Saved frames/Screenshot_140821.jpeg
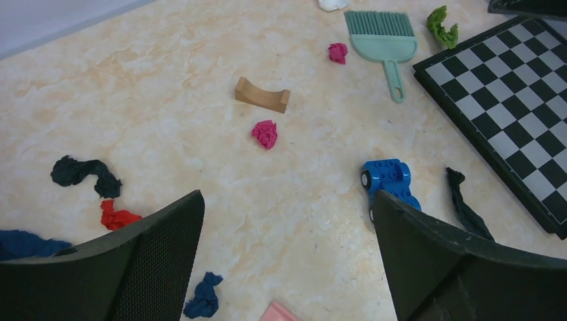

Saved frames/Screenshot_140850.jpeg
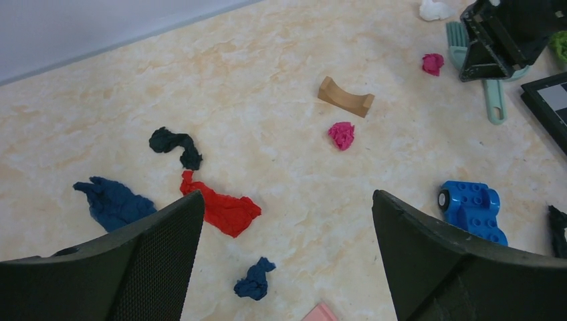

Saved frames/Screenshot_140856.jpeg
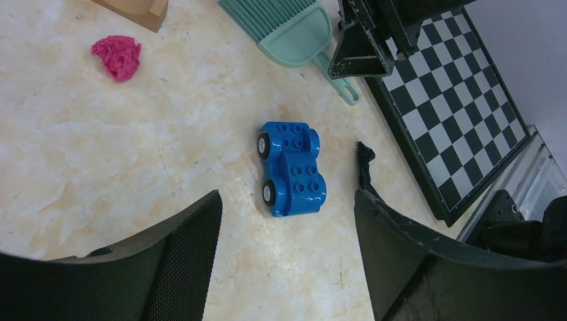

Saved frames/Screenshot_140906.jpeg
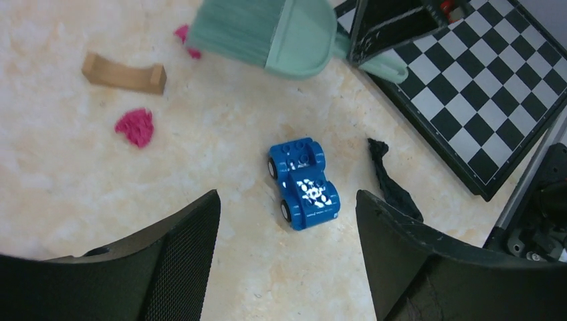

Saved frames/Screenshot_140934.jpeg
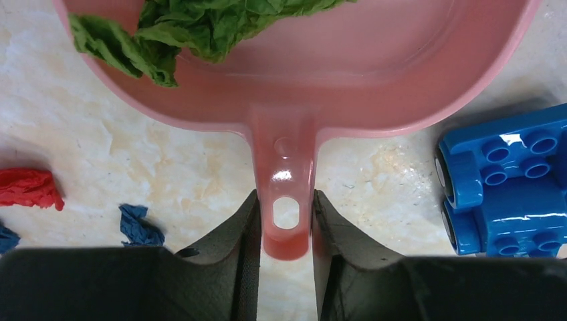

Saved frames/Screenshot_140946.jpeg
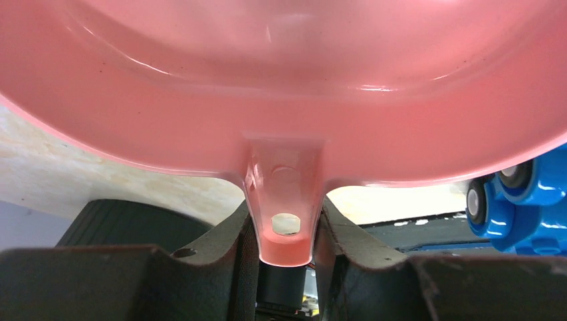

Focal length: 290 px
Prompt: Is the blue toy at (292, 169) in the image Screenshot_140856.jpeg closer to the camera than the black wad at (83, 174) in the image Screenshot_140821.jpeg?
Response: yes

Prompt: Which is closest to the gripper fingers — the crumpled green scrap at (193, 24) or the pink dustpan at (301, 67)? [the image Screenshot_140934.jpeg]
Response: the pink dustpan

